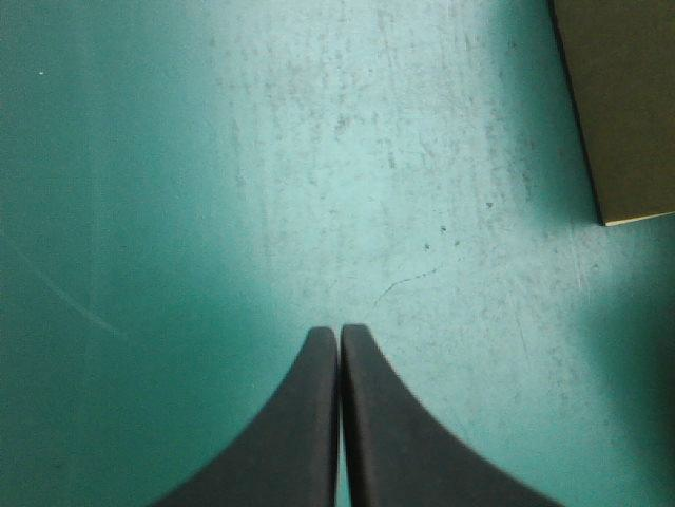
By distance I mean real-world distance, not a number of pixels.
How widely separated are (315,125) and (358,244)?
65mm

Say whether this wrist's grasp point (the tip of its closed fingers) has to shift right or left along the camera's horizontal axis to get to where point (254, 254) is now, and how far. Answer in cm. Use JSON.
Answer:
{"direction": "left", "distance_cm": 4.0}

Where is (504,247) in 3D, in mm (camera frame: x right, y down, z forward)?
(90, 11, 276)

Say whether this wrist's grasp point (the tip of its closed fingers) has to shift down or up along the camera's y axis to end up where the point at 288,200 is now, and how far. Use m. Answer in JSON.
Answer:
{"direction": "up", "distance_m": 0.045}

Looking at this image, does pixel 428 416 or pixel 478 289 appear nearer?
pixel 428 416

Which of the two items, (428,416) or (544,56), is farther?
(544,56)

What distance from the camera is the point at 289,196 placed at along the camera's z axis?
0.855ft

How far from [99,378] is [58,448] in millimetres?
34

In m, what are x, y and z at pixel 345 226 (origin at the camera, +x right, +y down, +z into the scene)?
(0.006, 0.000, 0.264)

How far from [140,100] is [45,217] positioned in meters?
0.07

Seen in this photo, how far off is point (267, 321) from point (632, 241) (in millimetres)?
201

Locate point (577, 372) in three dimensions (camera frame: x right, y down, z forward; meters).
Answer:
(0.127, 0.076, 0.275)

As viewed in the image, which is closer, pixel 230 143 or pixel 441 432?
pixel 441 432

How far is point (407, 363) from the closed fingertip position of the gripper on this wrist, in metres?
0.15

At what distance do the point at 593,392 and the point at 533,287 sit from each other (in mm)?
63

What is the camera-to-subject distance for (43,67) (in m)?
0.25

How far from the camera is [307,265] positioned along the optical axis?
0.849ft

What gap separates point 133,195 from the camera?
249 millimetres

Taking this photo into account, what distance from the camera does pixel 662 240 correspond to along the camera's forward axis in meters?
0.29

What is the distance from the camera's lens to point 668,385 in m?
0.28

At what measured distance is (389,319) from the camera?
0.26 meters

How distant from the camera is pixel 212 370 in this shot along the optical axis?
24.7 cm

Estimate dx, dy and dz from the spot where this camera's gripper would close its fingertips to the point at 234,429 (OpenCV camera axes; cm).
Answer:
(-4.8, 6.3, 12.6)

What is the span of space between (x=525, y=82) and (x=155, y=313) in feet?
0.74

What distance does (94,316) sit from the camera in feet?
0.79
